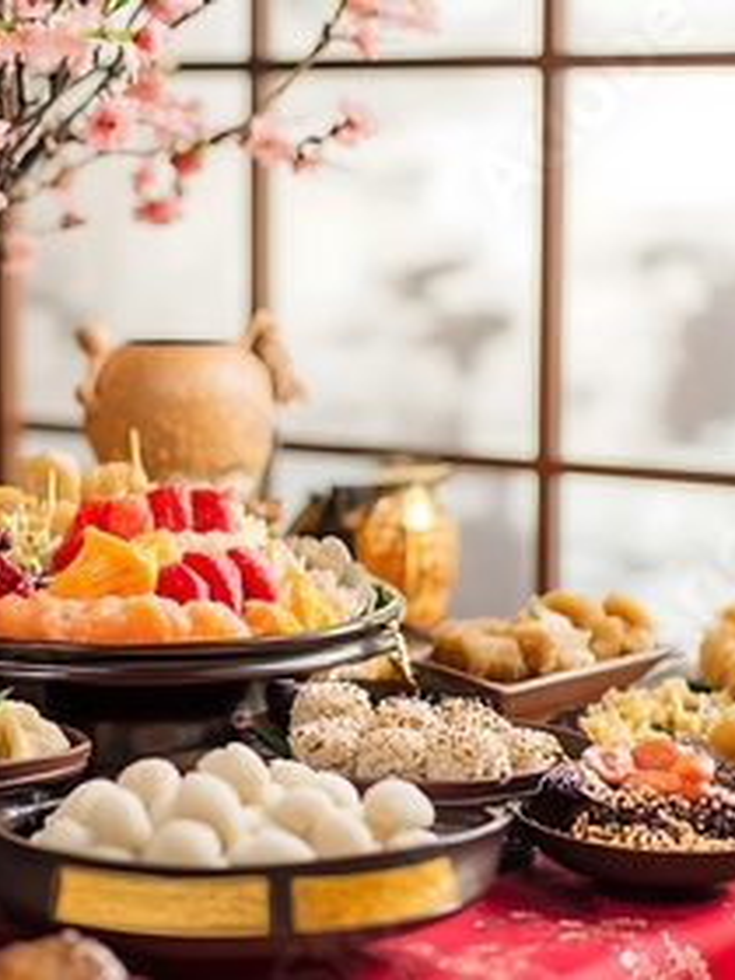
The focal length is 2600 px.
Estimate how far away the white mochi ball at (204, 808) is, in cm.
199.1
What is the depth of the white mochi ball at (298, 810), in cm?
200.8
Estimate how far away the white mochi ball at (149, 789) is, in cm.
203.7
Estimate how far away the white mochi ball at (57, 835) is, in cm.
198.0
